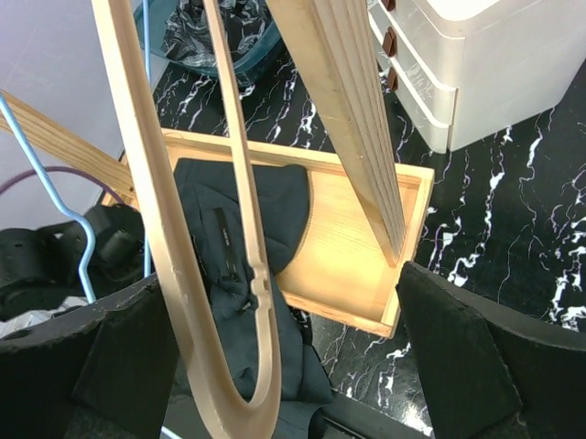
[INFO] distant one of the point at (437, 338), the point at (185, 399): the point at (185, 399)
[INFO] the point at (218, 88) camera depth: 29.4 inches
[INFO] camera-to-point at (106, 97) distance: 30.6 inches
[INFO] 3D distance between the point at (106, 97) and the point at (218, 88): 10.0 inches
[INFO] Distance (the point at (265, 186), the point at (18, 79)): 19.0 inches
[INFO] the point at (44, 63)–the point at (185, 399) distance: 25.6 inches
